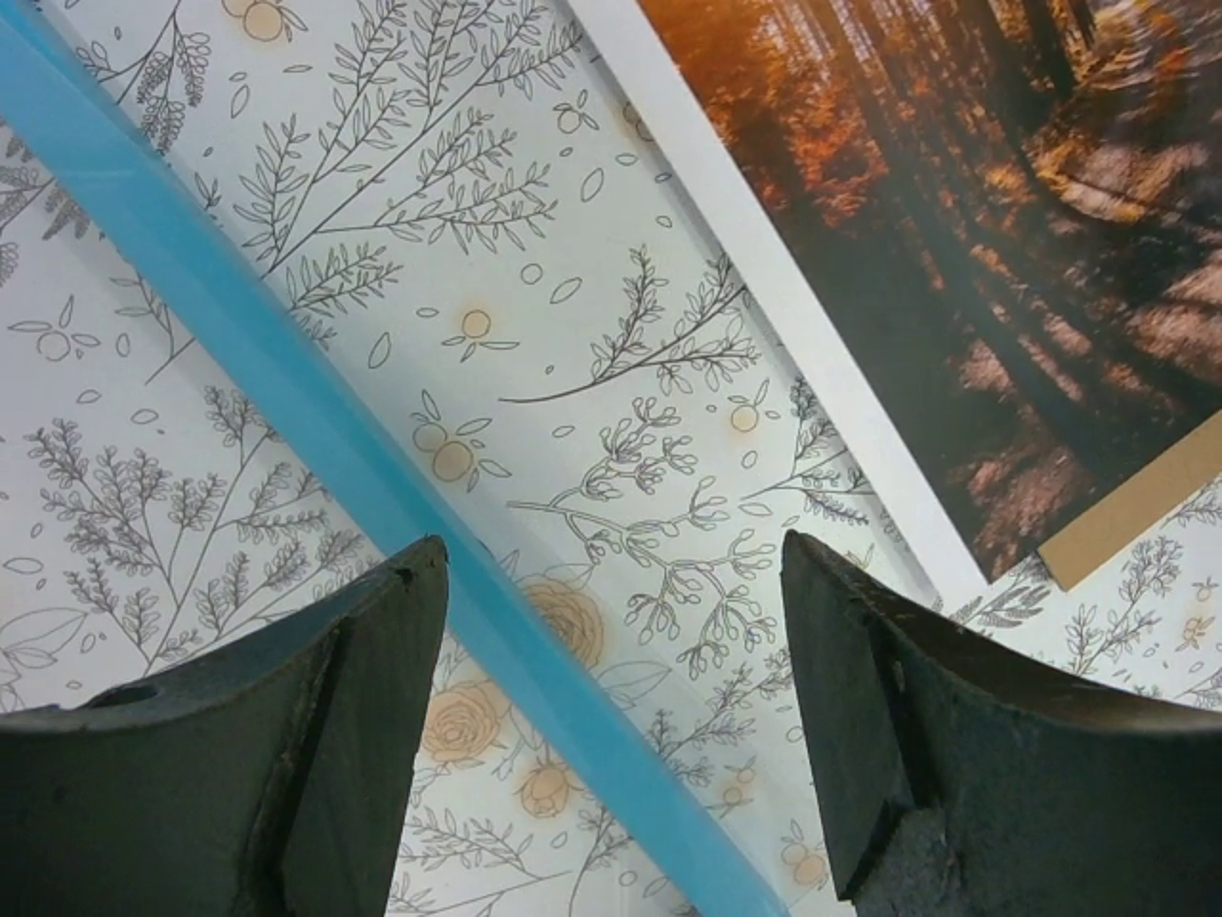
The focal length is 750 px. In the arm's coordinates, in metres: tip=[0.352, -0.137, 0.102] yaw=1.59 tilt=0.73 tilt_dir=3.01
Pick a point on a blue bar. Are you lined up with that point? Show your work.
Blue bar: pixel (52, 104)
Spot straight below the gripper: (577, 482)
Gap right in the picture ≈ -0.129 m
Gap up in the picture ≈ 0.100 m
Picture right, in the arm's axes = (cos(yaw), sin(yaw)) = (cos(1.59), sin(1.59)) = (-0.019, 1.000)
Picture up, in the arm's axes = (-sin(yaw), cos(yaw)) = (-1.000, -0.019)
Move = gap right × picture right + gap up × picture up = -0.129 × (-0.019, 1.000) + 0.100 × (-1.000, -0.019) = (-0.098, -0.131) m
Target = tip + move = (0.352, -0.137) + (-0.098, -0.131) = (0.254, -0.268) m
Distance to move = √((-0.098)² + (-0.131)²) = 0.164 m
Lined up (within 0.02 m)? 0.164 ≥ 0.02, so no
